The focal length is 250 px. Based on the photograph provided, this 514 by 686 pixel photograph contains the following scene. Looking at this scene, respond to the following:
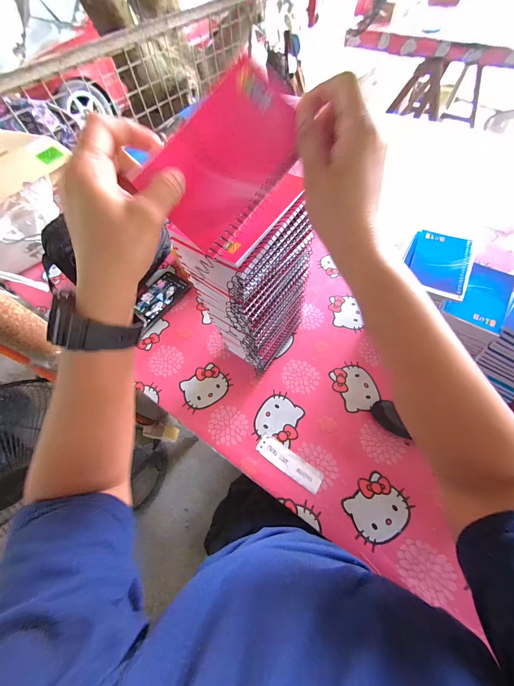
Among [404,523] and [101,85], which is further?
[101,85]

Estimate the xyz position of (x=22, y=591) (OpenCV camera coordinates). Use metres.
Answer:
(-0.149, 0.158, 0.157)

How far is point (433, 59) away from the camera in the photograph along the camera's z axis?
4.191 ft

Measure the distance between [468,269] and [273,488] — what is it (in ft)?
1.492

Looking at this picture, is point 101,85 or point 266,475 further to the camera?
point 101,85

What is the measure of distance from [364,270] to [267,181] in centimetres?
10.5

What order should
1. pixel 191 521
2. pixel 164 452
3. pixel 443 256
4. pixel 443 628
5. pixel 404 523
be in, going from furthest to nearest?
pixel 164 452 → pixel 191 521 → pixel 443 256 → pixel 404 523 → pixel 443 628

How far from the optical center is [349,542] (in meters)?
0.333

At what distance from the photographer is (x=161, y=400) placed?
439 mm

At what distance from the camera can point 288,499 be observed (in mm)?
359

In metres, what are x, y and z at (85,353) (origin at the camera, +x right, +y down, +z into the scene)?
(-0.125, 0.007, 0.180)

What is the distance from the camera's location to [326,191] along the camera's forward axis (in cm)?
17.6

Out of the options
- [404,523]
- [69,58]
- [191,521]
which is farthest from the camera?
[191,521]

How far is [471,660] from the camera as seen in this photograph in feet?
0.531

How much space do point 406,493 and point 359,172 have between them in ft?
1.328

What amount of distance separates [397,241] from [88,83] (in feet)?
3.248

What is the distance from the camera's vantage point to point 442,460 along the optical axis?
0.697 feet

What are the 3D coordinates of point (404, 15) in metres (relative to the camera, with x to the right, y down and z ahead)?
(0.847, -1.887, 1.427)

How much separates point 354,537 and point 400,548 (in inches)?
2.31

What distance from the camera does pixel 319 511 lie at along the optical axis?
35.2cm

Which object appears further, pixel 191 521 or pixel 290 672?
pixel 191 521

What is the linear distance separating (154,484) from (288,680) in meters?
1.151

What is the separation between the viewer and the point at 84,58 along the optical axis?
0.688 metres
